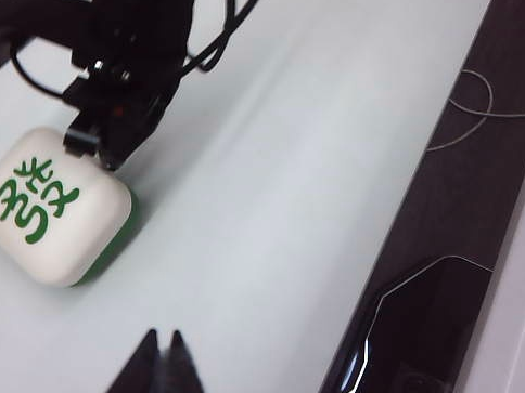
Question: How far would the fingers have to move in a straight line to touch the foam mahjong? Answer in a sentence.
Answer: It measures 10.4 in.

